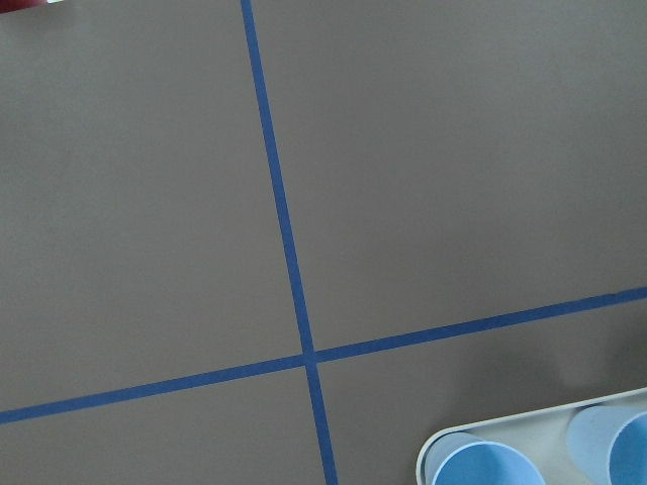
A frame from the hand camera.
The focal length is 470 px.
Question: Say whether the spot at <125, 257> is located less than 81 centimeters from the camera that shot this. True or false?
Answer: True

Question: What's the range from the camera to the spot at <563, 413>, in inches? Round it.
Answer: 15 inches

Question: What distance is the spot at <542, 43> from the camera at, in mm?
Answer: 447 millimeters

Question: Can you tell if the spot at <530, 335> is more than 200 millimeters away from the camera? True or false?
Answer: True

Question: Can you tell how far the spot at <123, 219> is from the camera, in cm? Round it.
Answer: 43 centimeters

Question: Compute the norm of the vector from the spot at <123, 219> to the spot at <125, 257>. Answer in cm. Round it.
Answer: 4 centimeters

